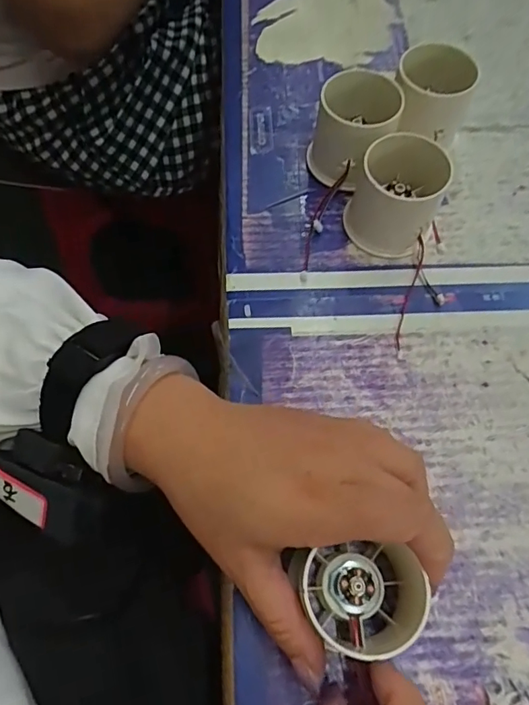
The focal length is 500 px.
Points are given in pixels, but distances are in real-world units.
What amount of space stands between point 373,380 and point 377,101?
174 millimetres

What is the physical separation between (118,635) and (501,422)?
0.789ft

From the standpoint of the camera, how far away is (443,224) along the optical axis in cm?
33.3

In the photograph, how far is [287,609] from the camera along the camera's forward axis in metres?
0.21

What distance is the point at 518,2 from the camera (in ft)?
1.42

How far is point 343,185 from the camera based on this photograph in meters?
0.34

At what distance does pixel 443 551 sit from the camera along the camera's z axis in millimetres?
197

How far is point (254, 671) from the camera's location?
8.99 inches

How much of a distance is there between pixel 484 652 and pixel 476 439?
102 millimetres

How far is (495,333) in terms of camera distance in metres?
0.30

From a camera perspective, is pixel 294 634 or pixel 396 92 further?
pixel 396 92

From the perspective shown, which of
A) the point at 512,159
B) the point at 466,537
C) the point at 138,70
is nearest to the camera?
the point at 466,537

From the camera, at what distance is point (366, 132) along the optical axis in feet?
1.00

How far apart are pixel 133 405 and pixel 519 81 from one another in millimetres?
379

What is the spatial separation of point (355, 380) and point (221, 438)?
0.10m

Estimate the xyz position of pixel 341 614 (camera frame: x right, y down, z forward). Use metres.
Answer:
(0.035, 0.118, 0.221)

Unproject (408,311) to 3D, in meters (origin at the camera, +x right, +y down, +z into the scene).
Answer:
(0.087, -0.025, 0.304)

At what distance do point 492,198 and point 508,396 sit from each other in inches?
5.58

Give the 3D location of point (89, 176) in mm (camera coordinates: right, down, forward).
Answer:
(-201, -201, 570)

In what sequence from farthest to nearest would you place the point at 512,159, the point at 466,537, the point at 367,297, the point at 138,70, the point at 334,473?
1. the point at 138,70
2. the point at 512,159
3. the point at 367,297
4. the point at 466,537
5. the point at 334,473

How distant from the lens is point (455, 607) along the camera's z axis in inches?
9.47

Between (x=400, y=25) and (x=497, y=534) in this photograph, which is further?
(x=400, y=25)

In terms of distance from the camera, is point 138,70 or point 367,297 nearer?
point 367,297
